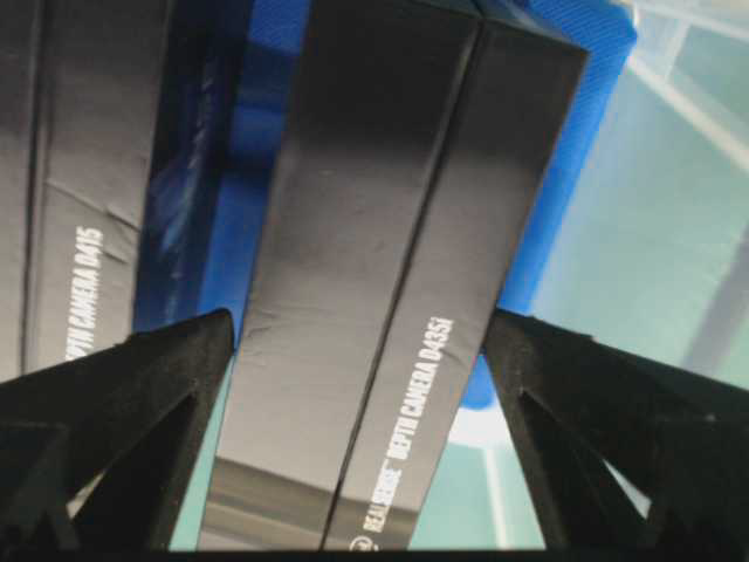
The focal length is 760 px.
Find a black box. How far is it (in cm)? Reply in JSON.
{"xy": [521, 84], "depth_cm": 14.0}
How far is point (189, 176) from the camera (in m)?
0.198
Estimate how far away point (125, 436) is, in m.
0.109
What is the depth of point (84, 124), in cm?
15.3
